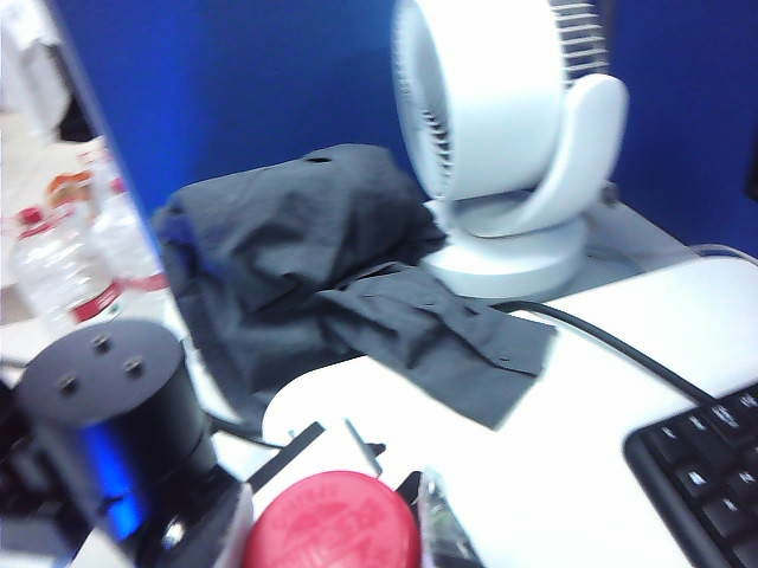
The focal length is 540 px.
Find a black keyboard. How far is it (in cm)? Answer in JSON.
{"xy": [693, 460], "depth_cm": 32.6}
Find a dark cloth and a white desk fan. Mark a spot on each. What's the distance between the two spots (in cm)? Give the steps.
Dark cloth: pixel (258, 243), depth ≈ 44.3 cm
White desk fan: pixel (512, 111), depth ≈ 44.5 cm
Gap across the image ≈ 23.5 cm
Depth gap = 44.5 − 44.3 = 0.2 cm
Straight-line distance = √(gap across the image² + depth gap²) = √(23.5² + 0.2²) = 23.5 cm
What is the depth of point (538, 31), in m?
0.436
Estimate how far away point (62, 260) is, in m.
1.271
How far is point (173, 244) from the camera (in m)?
0.471
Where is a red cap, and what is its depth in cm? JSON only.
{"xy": [303, 525], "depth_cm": 9.7}
